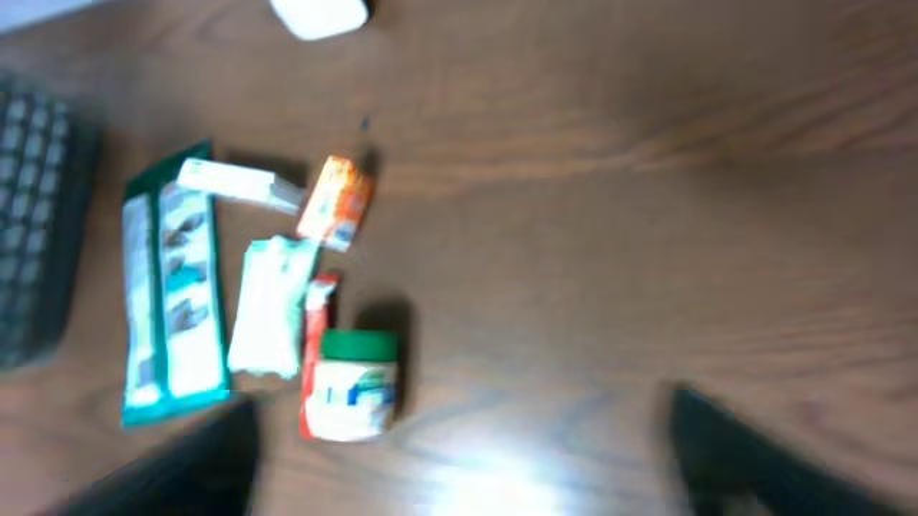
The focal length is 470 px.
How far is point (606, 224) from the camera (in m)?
0.38
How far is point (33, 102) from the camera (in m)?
0.53
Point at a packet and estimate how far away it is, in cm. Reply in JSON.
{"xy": [177, 384], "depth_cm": 47.9}
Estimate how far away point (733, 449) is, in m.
0.07
